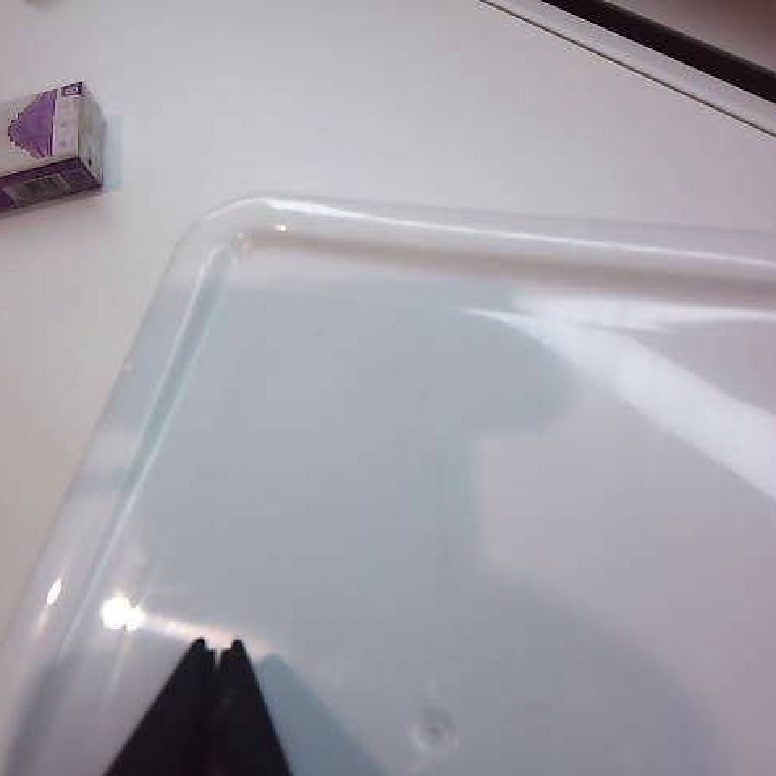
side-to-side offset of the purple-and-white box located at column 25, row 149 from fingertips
131 mm to the left.
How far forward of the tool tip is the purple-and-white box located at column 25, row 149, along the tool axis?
Roughly 314 mm.
